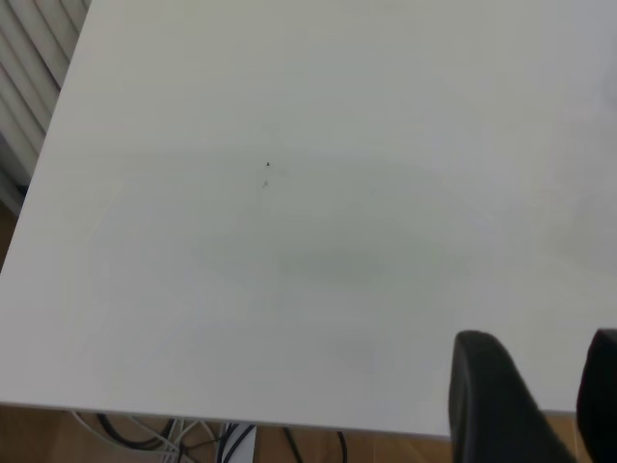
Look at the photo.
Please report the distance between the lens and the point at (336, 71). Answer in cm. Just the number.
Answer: 59.5
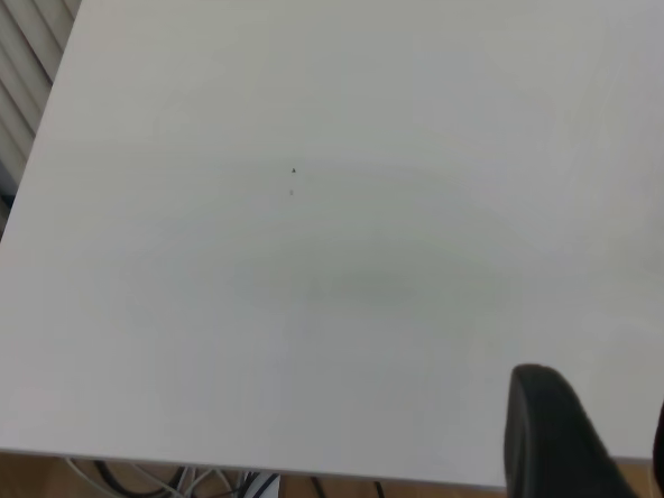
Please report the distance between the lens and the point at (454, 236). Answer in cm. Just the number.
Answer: 51.3
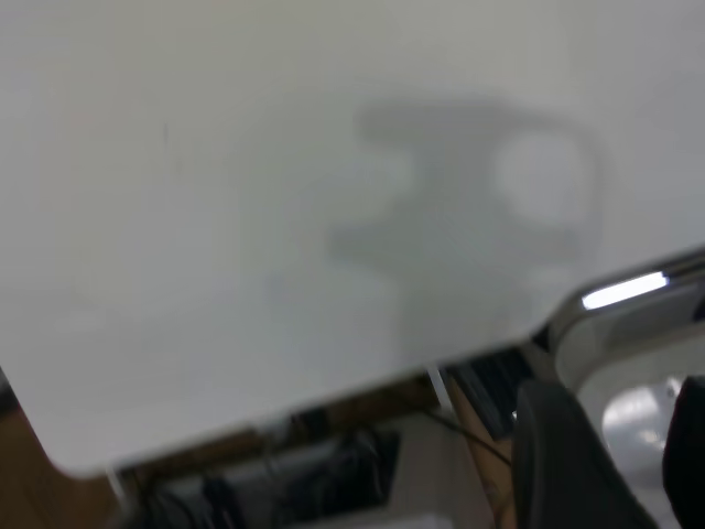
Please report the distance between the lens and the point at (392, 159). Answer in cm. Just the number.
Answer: 46.0
